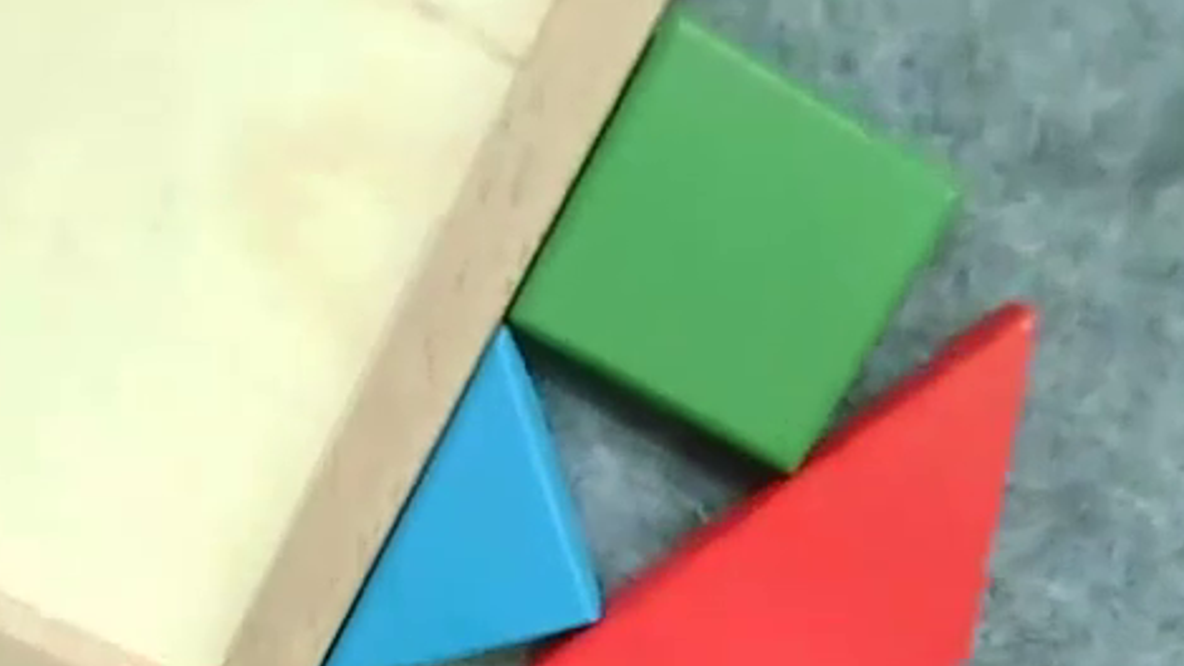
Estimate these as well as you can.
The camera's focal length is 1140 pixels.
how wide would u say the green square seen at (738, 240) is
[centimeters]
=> 3.5 cm
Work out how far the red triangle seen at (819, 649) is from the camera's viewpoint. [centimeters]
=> 12.8 cm
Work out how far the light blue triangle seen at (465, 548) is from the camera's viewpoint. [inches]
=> 5.0 in
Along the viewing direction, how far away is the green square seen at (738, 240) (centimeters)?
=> 11.7 cm
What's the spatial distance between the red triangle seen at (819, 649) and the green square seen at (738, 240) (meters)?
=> 0.046 m
